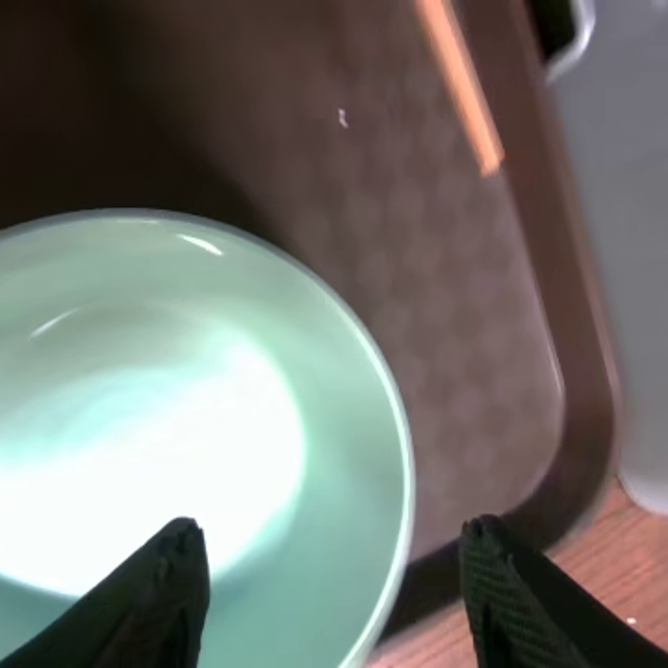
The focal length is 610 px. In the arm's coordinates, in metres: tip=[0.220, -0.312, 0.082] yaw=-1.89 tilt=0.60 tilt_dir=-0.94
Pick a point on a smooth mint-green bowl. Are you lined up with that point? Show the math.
Smooth mint-green bowl: at (84, 446)
Where the gripper would land if lowered straight down: (228, 466)
Error right in the image: about -0.036 m
Error up in the image: about 0.007 m
Image right, in the arm's axes = (cos(yaw), sin(yaw)) = (cos(-1.89), sin(-1.89)) = (-0.314, -0.949)
Image up, in the arm's axes = (-sin(yaw), cos(yaw)) = (0.949, -0.314)
Move = error right * image right + error up * image up = -0.036 * (-0.314, -0.949) + 0.007 * (0.949, -0.314) = (0.018, 0.032) m
Goal = tip + move = (0.220, -0.312) + (0.018, 0.032) = (0.238, -0.280) m
Distance to move = sqrt(0.018^2 + 0.032^2) = 0.037 m
Lined up (within 0.02 m)? 0.037 >= 0.02, so no
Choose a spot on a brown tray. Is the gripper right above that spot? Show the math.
Brown tray: at (344, 242)
Where the gripper would land if lowered straight down: (228, 466)
Error right in the image: about 0.039 m
Error up in the image: about 0.064 m
Image right, in the arm's axes = (cos(yaw), sin(yaw)) = (cos(-1.89), sin(-1.89)) = (-0.314, -0.949)
Image up, in the arm's axes = (-sin(yaw), cos(yaw)) = (0.949, -0.314)
Move = error right * image right + error up * image up = 0.039 * (-0.314, -0.949) + 0.064 * (0.949, -0.314) = (0.048, -0.057) m
Goal = tip + move = (0.220, -0.312) + (0.048, -0.057) = (0.268, -0.369) m
Distance to move = sqrt(0.048^2 + (-0.057)^2) = 0.075 m
Lined up (within 0.02 m)? 0.075 >= 0.02, so no
